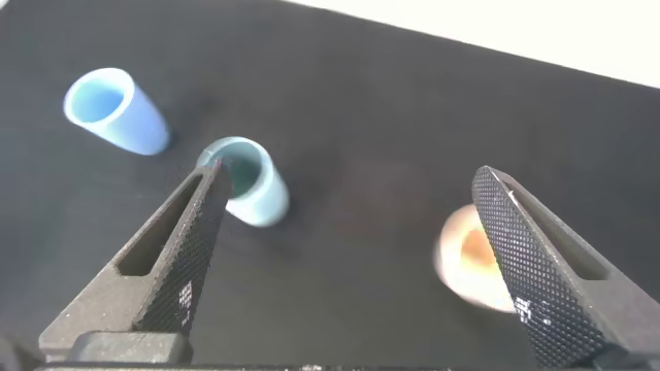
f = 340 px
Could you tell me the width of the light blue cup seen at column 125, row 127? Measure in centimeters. ~7.6 centimetres
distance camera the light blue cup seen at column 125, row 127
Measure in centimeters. ~38.3 centimetres
